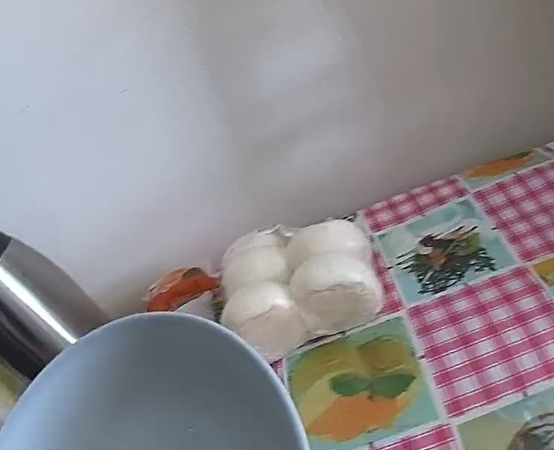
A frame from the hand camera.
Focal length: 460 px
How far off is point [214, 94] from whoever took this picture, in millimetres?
~511 millimetres.
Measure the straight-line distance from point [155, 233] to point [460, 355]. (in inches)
~16.0 inches.
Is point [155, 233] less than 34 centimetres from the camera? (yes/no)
No.
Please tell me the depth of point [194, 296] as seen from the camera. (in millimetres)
~505 millimetres.
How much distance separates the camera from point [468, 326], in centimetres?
~35.3 centimetres.
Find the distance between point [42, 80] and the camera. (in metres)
~0.468 metres.
